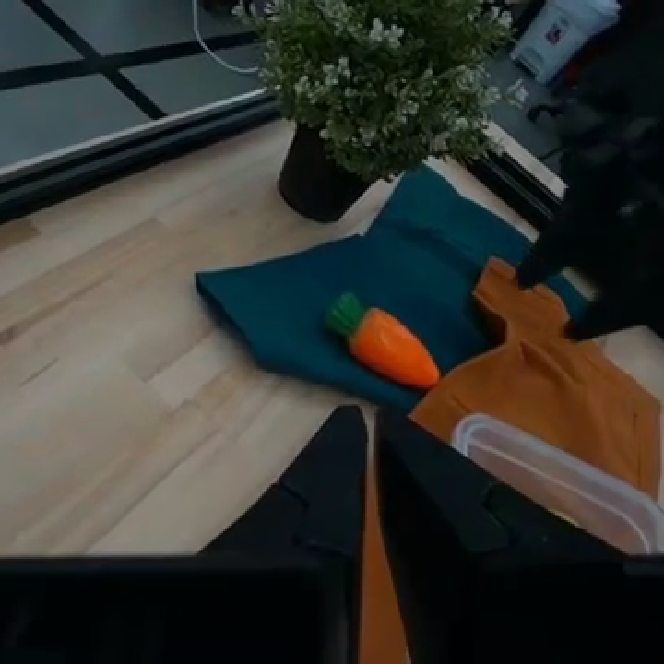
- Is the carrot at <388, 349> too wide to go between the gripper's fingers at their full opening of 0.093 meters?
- No
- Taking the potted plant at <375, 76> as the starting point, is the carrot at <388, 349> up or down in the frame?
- Down
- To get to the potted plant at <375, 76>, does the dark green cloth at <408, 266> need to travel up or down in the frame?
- Up
